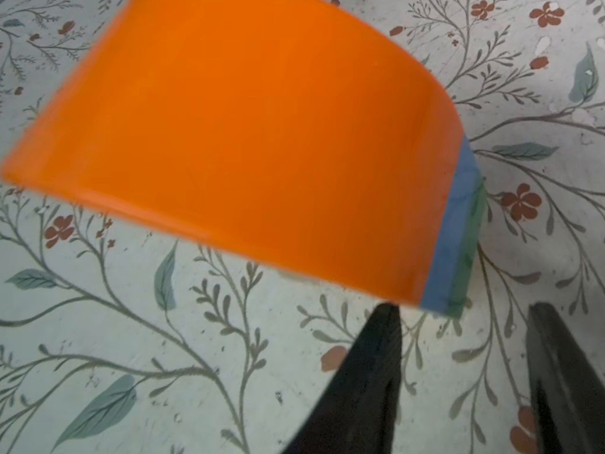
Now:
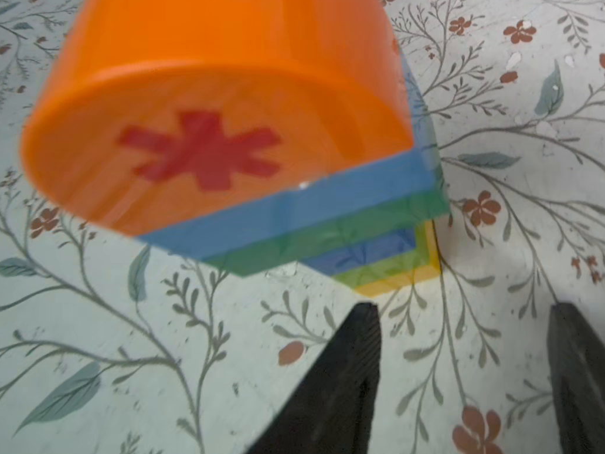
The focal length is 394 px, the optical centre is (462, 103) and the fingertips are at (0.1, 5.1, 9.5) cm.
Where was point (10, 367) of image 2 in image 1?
[39, 383]
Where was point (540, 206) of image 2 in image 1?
[582, 198]
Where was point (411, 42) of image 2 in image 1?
[432, 28]
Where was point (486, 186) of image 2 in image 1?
[524, 178]
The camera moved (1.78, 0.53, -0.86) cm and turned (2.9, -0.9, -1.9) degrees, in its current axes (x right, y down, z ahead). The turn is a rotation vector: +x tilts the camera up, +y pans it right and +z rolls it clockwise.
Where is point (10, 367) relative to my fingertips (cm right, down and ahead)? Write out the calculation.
In image 1: (39, 383)
Lens distortion: small
Corrected for the turn = (39, 383) rotated by (-2.9, 0.9, 1.9) degrees = (27, 394)
Shift in y = 394 - 367 = 27 px
Pixels from centre = 394 - 103 = 291 px
Depth = (focal length · move down - pixels from centre · move ahead) / shift = (394 · 0.53 - 291 · (-0.86)) / 27 = (208.82 - (-250.26)) / 27 = 459.08 / 27 = 17.0 cm
Right of the camera ≈ -19.6 cm
Down from the camera ≈ 10.7 cm
From the fingertips = (right, down, depth) - fingertips = (-19.6, 10.7, 17.0) - (0.1, 5.1, 9.5) = (-19.7, 5.6, 7.5) cm
Is that point where the fingertips would close? no
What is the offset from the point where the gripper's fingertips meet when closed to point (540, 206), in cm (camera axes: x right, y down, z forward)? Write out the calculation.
In image 1: (582, 198)
Lens distortion: small
Corrected for the turn = (582, 198) rotated by (-2.9, 0.9, 1.9) degrees = (587, 224)
Shift in x = 587 - 540 = 47 px
Pixels from centre = 587 - 462 = 125 px
Depth = (focal length · move right - pixels from centre · move ahead) / shift = (394 · 1.78 - 125 · (-0.86)) / 47 = (701.32 - (-107.5)) / 47 = 808.82 / 47 = 17.2 cm
Right of the camera ≈ 3.4 cm
Down from the camera ≈ 4.2 cm
From the fingertips = (right, down, depth) - fingertips = (3.4, 4.2, 17.2) - (0.1, 5.1, 9.5) = (3.3, -0.9, 7.7) cm
Is that point where the fingertips would close? no
